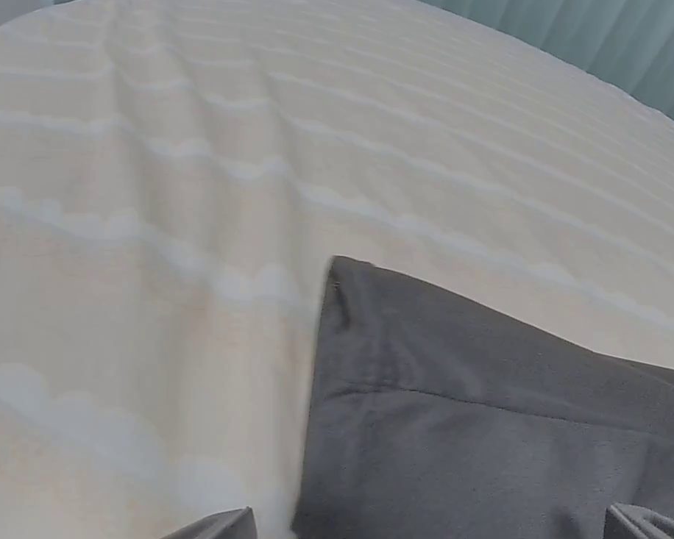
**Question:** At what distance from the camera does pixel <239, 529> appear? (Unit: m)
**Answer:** 0.082 m

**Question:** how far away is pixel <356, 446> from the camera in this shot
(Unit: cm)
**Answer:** 10.8 cm

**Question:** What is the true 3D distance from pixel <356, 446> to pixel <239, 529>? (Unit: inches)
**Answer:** 1.6 in

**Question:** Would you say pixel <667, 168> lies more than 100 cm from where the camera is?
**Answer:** no

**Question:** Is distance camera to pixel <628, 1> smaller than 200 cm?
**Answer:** yes

